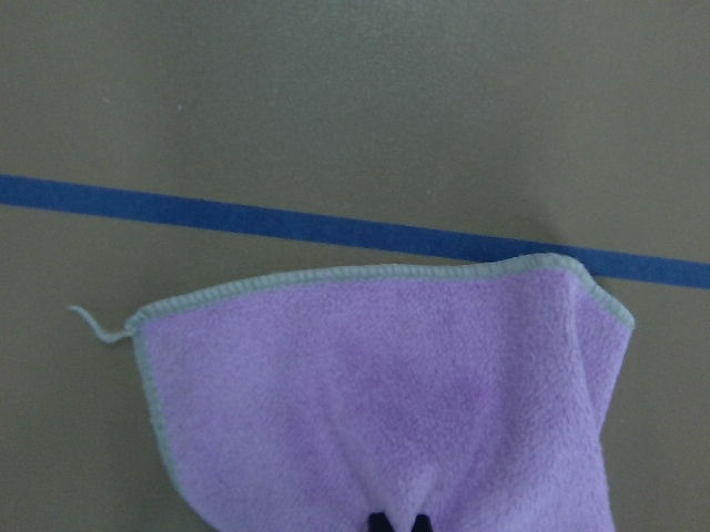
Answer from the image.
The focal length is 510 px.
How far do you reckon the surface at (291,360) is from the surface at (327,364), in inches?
0.5

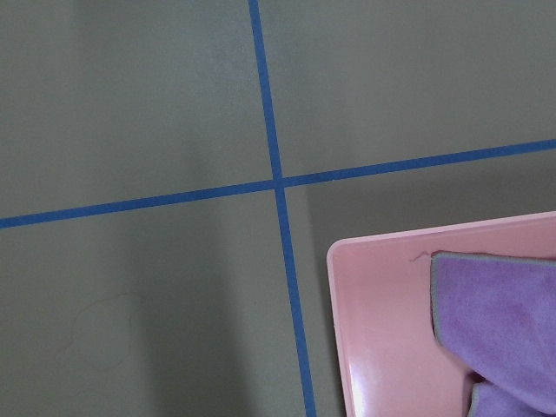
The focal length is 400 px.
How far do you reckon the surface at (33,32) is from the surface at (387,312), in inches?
19.0

